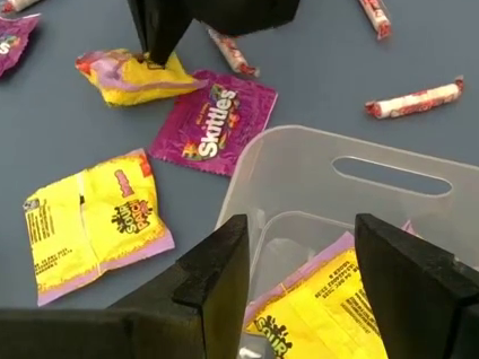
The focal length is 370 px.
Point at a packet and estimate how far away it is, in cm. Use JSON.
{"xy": [136, 79], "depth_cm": 25.5}
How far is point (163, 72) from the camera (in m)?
0.27
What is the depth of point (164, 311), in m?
0.06
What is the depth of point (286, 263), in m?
0.22
